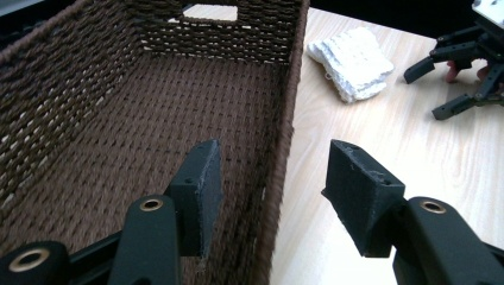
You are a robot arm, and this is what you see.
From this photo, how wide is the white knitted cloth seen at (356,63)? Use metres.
0.08 m

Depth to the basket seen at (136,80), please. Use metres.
0.39 m

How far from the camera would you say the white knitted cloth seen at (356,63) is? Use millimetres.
350 mm

